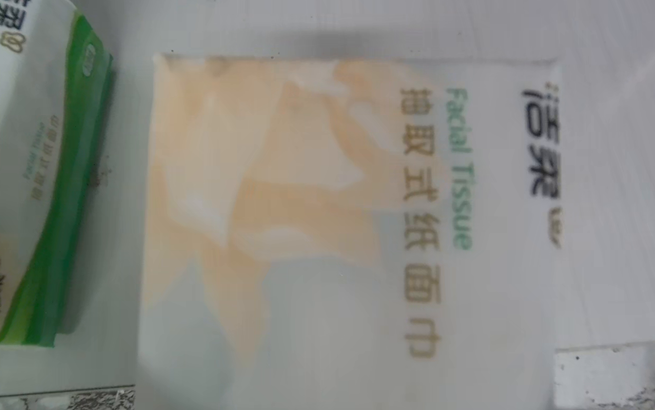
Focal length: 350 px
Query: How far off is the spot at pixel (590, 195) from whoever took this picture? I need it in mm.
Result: 151
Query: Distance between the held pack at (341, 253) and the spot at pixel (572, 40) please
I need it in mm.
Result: 187
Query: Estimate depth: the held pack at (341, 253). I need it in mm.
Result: 63
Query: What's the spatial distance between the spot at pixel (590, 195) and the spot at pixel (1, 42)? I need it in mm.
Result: 239
